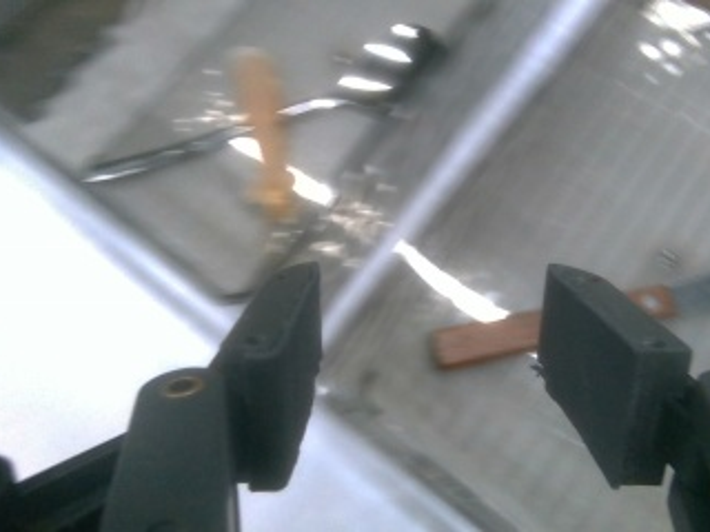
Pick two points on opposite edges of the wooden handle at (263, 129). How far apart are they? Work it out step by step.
Real span ≈ 8.6 cm
Edge pixels: (254, 50), (275, 220)
Span in the image = √((275 − 254)² + (220 − 50)²) = 171 px
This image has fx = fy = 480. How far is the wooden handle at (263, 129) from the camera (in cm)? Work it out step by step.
Distance = focal length × real span / span in the image = 480 × 8.6 / 171 = 24.1 cm
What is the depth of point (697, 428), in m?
0.063
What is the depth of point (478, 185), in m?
0.228
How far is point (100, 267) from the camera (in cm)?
23.2
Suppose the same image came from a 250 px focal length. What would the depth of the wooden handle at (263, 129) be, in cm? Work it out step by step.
Distance = focal length × real span / span in the image = 250 × 8.6 / 171 = 12.6 cm
